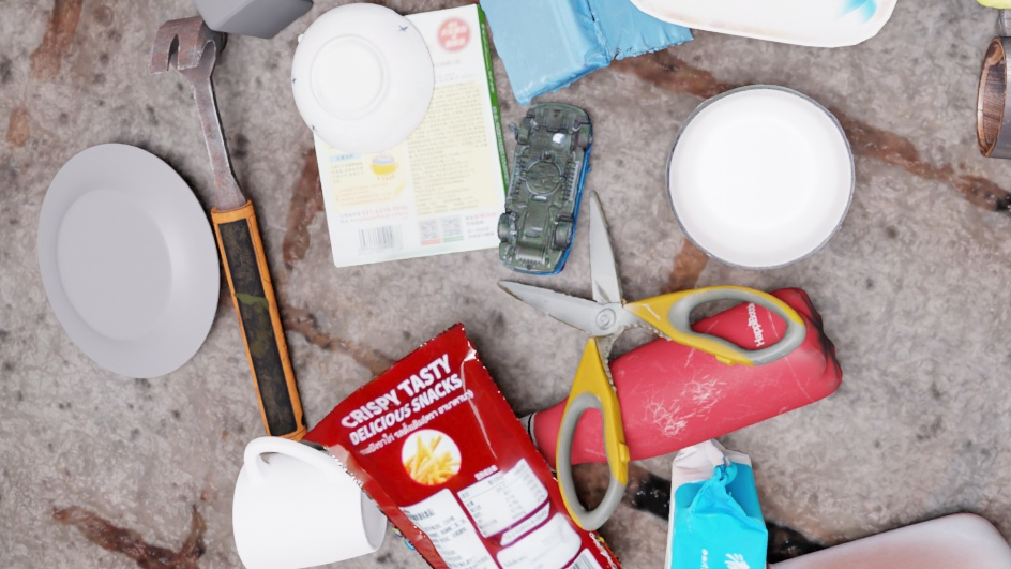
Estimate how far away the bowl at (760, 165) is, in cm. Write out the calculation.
Edges: (666, 177), (855, 176)
Physical size across the line of sight ~ 12.2 cm
Size in pixels = sqrt((855 - 666)**2 + (177 - 176)**2) = 189 px
Focal length ~ 980 px
Depth = focal length * physical size / size in pixels = 980 * 12.2 / 189 = 63.3 cm
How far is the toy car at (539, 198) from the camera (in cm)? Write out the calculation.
Edges: (559, 102), (529, 274)
Physical size across the line of sight ~ 11.8 cm
Size in pixels = sqrt((559 - 529)**2 + (274 - 102)**2) = 175 px
Depth = focal length * physical size / size in pixels = 980 * 11.8 / 175 = 66.1 cm
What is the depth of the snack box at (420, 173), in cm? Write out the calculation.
Edges: (410, 14), (444, 254)
Physical size across the line of sight ~ 17.2 cm
Size in pixels = sqrt((444 - 410)**2 + (254 - 14)**2) = 242 px
Depth = focal length * physical size / size in pixels = 980 * 17.2 / 242 = 69.7 cm
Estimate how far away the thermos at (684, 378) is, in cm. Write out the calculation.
Edges: (534, 441), (825, 335)
Physical size across the line of sight ~ 20.6 cm
Size in pixels = sqrt((825 - 534)**2 + (441 - 335)**2) = 310 px
Depth = focal length * physical size / size in pixels = 980 * 20.6 / 310 = 65.1 cm
